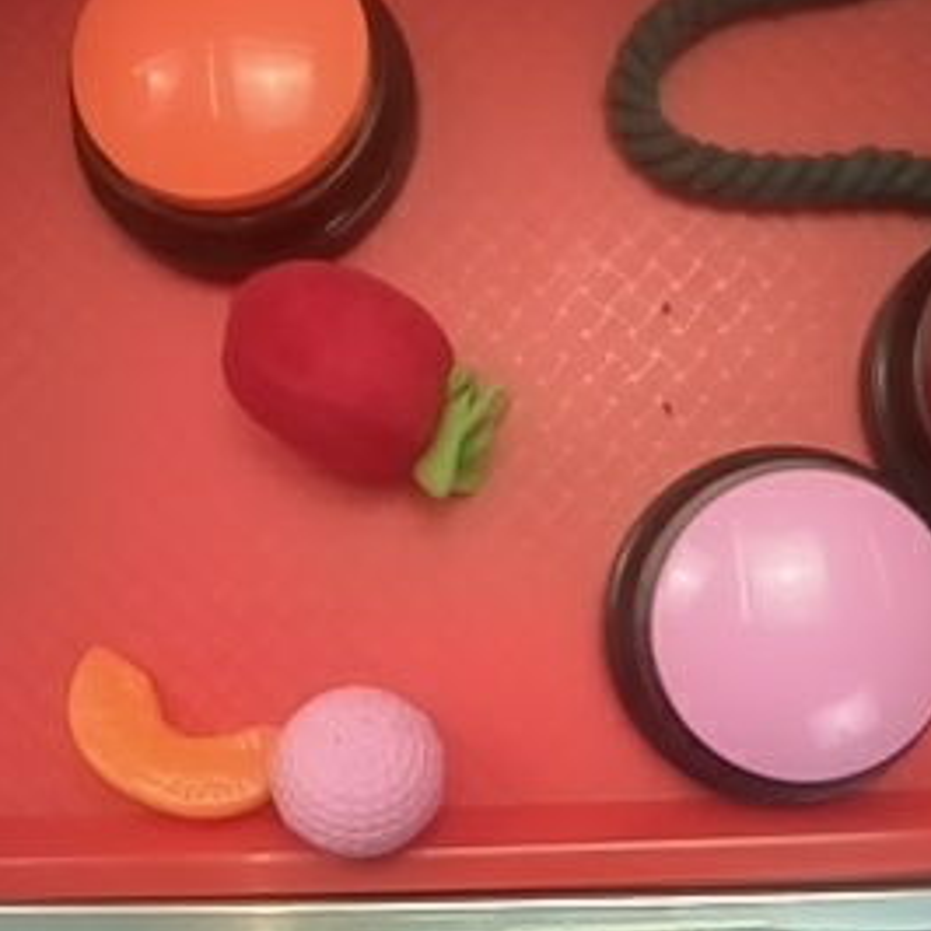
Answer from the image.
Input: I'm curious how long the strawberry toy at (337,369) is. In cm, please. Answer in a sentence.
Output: The physical length of the strawberry toy at (337,369) comes to roughly 6.6 centimetres.
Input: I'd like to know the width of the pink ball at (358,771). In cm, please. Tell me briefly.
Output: The pink ball at (358,771) measures 4.1 centimetres across.
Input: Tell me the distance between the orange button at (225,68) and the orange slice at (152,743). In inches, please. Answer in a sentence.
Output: Taking depth into account, the orange button at (225,68) and the orange slice at (152,743) are 6.3 inches apart.
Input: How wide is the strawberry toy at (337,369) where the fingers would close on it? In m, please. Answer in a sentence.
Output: The real-world width of the strawberry toy at (337,369) is close to 0.042 metres.
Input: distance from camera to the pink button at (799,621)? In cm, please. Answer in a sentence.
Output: The pink button at (799,621) lies at roughly 25.8 centimetres from the camera.
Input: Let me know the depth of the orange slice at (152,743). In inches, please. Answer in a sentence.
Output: Relative to the camera, the orange slice at (152,743) sits at a depth of 11.2 inches.
